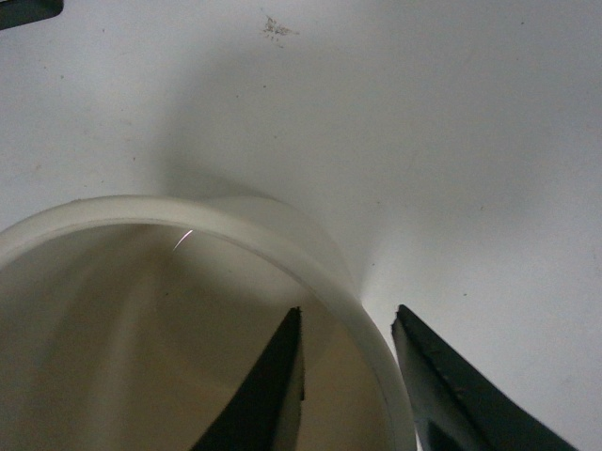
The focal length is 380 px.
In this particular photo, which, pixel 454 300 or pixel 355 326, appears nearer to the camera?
pixel 355 326

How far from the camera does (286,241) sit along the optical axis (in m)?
0.064

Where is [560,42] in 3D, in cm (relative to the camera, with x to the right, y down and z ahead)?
(9.2, -6.7, 13.3)

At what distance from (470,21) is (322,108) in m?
0.061

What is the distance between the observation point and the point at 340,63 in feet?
0.450

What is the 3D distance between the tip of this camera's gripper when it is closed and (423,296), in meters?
0.060

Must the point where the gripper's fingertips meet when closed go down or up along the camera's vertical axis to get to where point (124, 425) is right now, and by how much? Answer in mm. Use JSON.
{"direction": "down", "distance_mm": 38}

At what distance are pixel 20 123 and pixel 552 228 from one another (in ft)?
0.688

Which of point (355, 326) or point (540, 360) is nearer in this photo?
point (355, 326)

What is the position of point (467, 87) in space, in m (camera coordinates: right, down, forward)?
(0.061, -0.052, 0.136)

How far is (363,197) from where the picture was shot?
14.2 centimetres

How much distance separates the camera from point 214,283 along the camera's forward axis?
0.482 ft

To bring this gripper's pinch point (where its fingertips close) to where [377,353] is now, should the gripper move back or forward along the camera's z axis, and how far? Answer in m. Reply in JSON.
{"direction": "back", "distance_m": 0.032}

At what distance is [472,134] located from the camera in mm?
138

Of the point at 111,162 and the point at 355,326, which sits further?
the point at 111,162

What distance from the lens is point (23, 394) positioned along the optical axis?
0.279 ft

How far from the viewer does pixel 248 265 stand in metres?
0.147

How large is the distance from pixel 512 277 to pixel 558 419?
0.062 meters

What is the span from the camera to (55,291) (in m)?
0.087

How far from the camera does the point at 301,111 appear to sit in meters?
0.140

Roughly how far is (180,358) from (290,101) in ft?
0.351

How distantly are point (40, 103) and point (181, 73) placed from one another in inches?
2.25

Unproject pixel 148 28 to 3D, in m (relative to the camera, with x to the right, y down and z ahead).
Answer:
(-0.058, -0.076, 0.139)

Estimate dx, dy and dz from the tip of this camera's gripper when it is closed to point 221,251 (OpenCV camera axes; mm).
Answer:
(-39, -14, 46)

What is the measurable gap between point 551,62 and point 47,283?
0.171 meters
